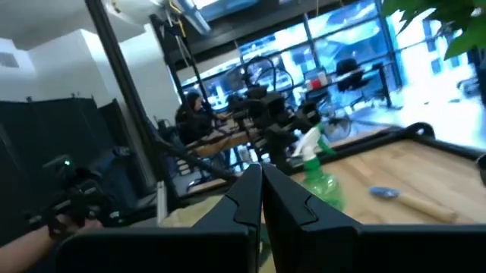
The end effector points straight at the small trowel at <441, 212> after shifting 289 mm to the right and 182 mm down.
Relative to the jaws, the side-to-side position of the green spray bottle at <321, 182> is 145 mm to the right.
The fingertips would draw even with the green spray bottle at <321, 182> after a forward move of 324 mm.
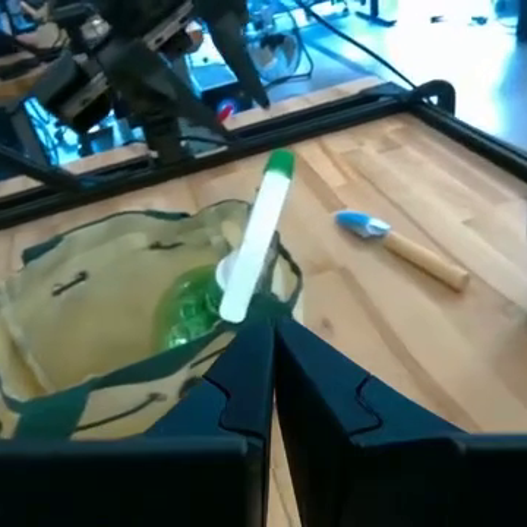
Relative to the jaws, the side-to-side position of the handle at <401, 246> is 149 mm to the right.
The fingertips would draw even with the handle at <401, 246> after a forward move of 339 mm.
